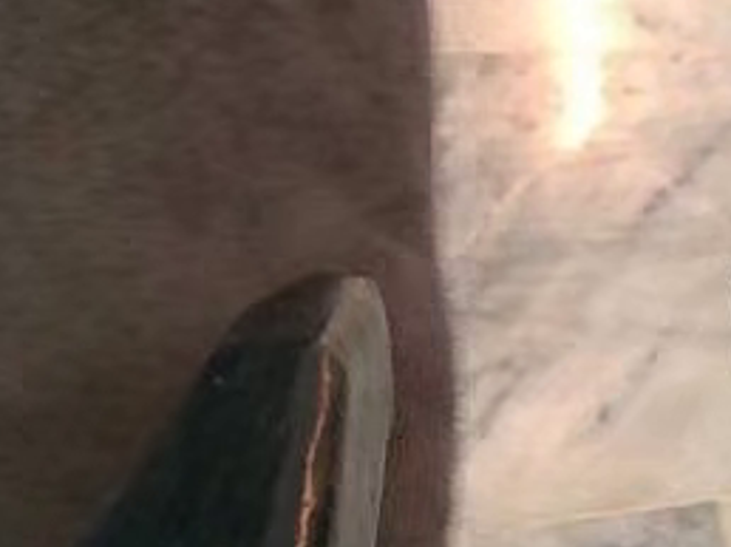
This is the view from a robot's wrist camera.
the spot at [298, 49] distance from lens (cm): 11.8
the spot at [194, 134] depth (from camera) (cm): 11.3
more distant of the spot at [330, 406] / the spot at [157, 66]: spot at [157, 66]
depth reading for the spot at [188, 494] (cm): 6.7
